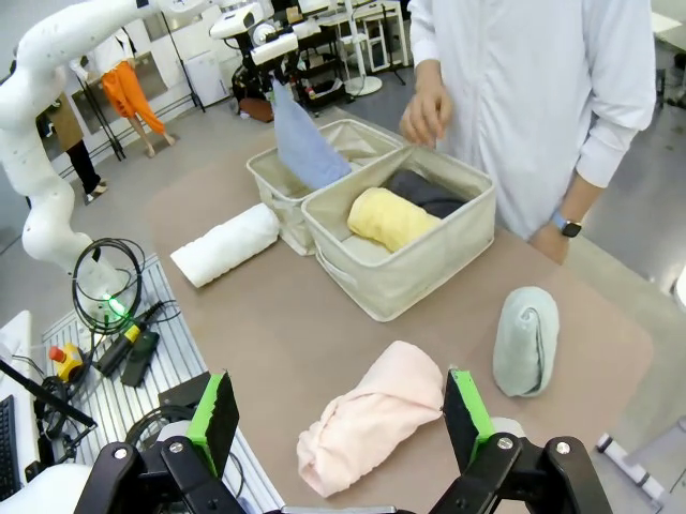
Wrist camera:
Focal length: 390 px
Which is nearer the left edge of the frame, the yellow roll @ <382, 216> or the white roll @ <237, 240>?
the white roll
To push the white roll @ <237, 240> closer to the yellow roll @ <382, 216>, which way in the camera image should the gripper shove it, right or left?
right
Relative to the pale green towel @ <530, 318>, is steering to the left a move toward or away from it?
away from
Is there more horizontal room between the pale green towel @ <530, 318> and the right edge of the photo than between it and the left edge?
no
